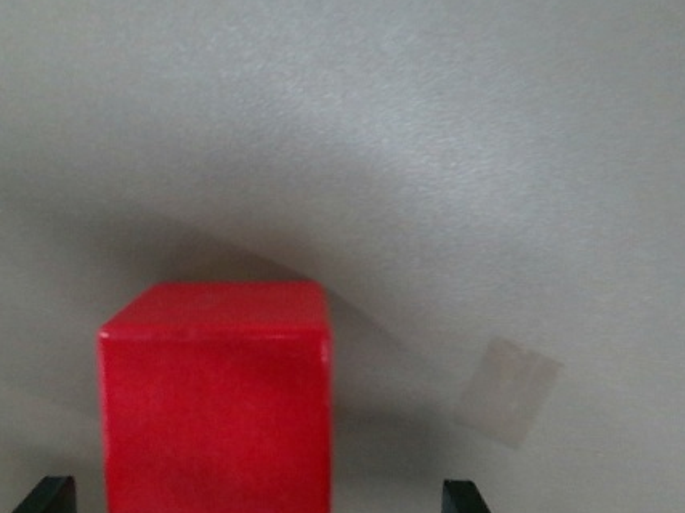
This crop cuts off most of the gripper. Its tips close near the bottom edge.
how much do i slide the jaws over and up or down so they're lined up on the red block @ (217, 407)
Answer:
Left 0.7 centimeters; up 3.3 centimeters
Need depth of the red block @ (217, 407) from the camera.
Answer:
13.2 centimeters
